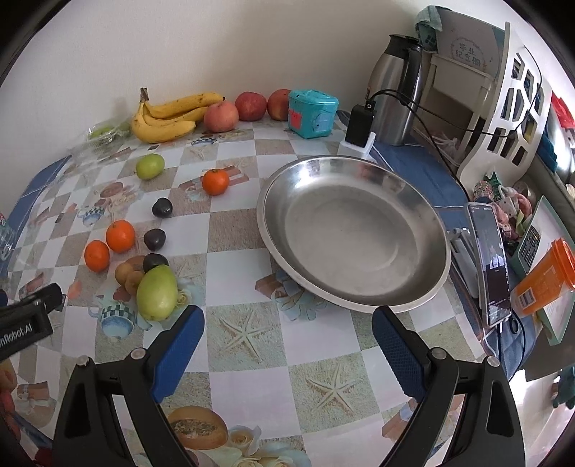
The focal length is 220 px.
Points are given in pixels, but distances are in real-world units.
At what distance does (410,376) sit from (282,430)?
124 mm

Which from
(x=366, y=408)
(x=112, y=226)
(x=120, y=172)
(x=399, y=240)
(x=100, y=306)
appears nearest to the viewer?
(x=366, y=408)

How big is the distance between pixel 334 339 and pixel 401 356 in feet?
0.375

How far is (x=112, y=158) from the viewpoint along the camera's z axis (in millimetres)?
344

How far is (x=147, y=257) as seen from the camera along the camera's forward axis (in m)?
0.194

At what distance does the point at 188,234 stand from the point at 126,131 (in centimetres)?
41.8

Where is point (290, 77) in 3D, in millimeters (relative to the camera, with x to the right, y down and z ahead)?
(10, -428, 435)

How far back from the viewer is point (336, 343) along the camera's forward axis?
0.585ft

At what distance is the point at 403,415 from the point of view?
0.130 meters

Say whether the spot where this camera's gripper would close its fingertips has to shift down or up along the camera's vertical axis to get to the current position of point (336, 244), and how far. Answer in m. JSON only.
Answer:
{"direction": "up", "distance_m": 0.039}

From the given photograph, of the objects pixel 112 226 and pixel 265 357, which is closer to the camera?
pixel 265 357

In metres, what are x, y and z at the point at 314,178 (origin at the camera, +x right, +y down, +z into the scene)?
(0.039, -0.095, 0.296)

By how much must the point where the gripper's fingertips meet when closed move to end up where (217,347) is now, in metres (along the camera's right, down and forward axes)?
(-0.060, 0.050, 0.040)

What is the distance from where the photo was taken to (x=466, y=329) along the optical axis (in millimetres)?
181

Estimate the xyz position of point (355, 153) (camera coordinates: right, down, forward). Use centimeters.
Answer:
(11.7, -15.9, 33.6)

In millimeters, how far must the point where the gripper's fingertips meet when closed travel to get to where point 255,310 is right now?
74

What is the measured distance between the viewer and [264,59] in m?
0.389

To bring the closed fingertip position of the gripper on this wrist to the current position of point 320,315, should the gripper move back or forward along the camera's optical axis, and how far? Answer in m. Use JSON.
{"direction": "forward", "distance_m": 0.065}

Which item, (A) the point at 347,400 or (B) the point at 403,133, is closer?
(A) the point at 347,400

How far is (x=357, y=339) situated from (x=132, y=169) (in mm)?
437

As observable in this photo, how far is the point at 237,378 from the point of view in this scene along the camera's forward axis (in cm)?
15.5

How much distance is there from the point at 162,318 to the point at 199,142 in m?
0.336

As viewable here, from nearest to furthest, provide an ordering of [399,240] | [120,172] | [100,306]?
[100,306], [399,240], [120,172]

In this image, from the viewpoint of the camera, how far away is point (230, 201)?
27.5 cm

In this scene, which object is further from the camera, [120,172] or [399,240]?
[120,172]

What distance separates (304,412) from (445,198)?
40.6 cm

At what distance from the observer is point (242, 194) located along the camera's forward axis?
284 millimetres
